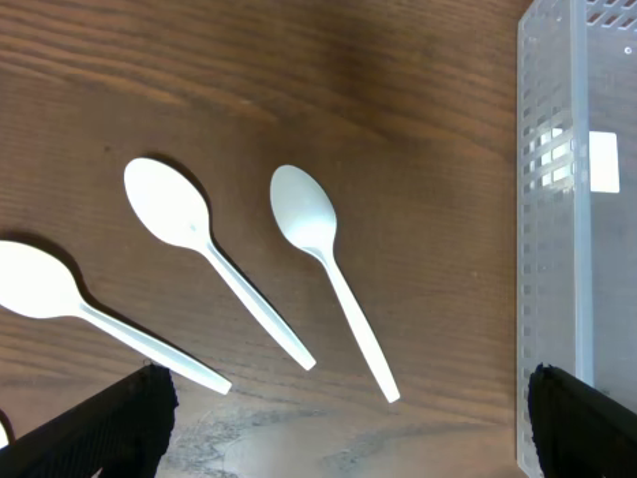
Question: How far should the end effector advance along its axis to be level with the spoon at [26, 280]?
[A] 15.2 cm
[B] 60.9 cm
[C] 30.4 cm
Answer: [A]

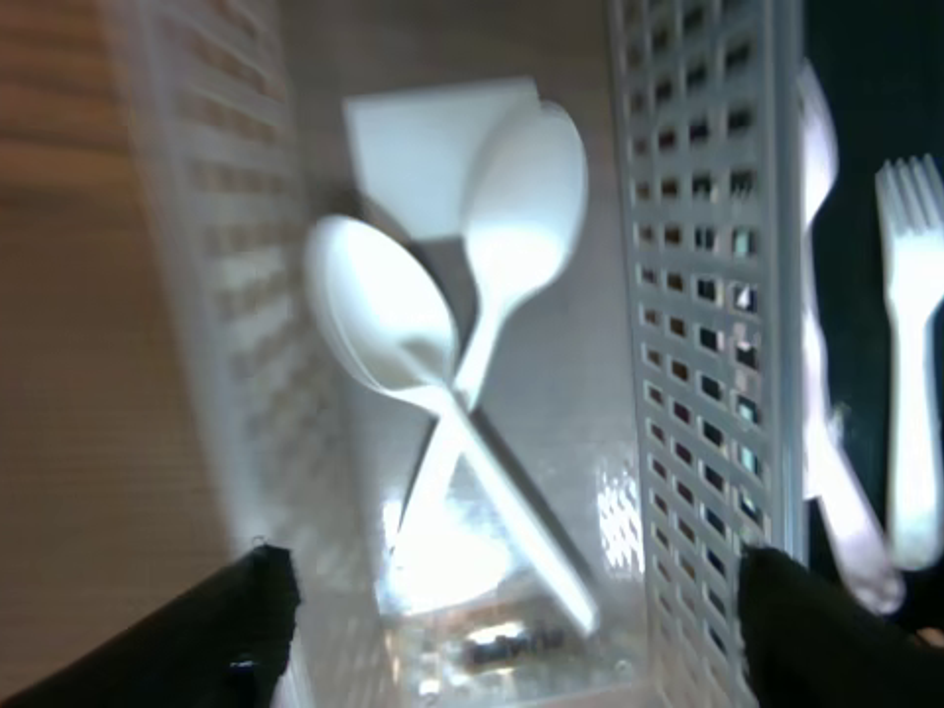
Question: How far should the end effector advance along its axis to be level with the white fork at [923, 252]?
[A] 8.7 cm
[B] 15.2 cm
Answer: [B]

